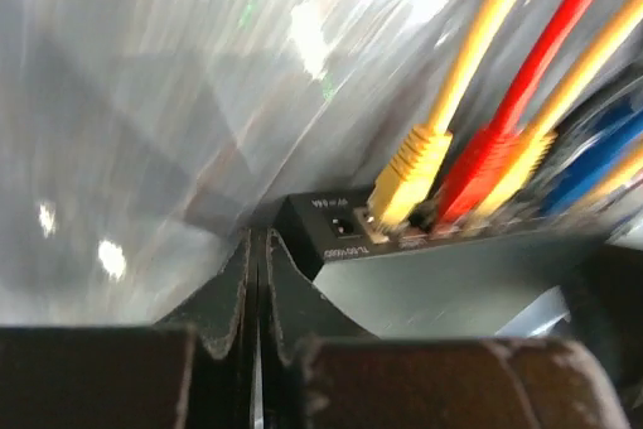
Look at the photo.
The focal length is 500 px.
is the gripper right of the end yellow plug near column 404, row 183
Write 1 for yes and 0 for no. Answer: 0
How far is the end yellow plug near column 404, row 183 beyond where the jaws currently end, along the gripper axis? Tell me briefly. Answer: Something like 0.009 meters.
